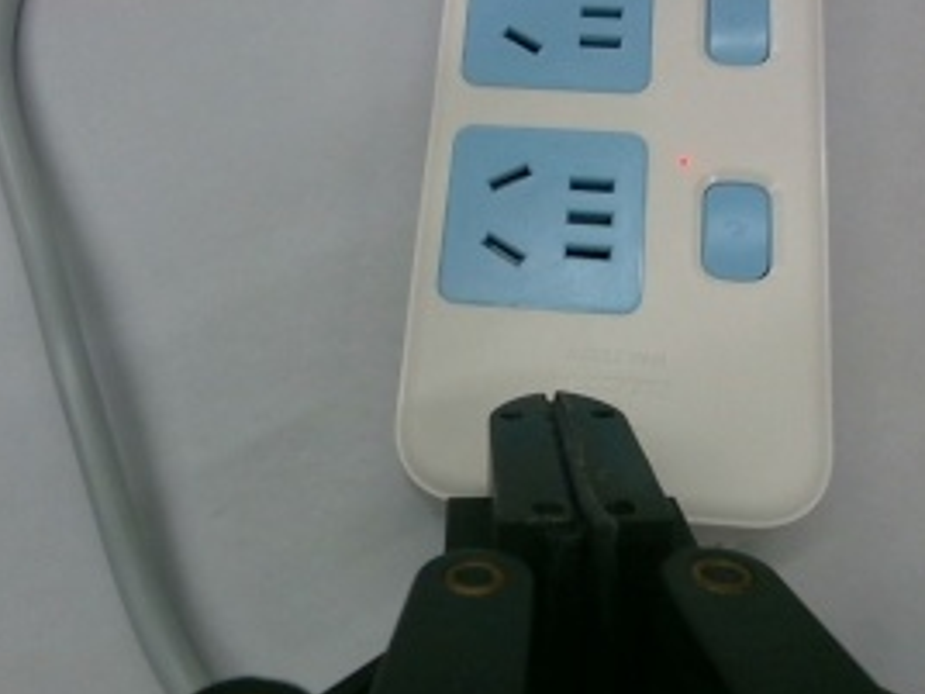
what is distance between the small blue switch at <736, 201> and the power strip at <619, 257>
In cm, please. ~2.3 centimetres
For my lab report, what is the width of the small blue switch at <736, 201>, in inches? ~0.4 inches
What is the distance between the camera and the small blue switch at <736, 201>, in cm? ~12.9 centimetres
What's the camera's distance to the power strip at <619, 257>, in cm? ~12.7 centimetres
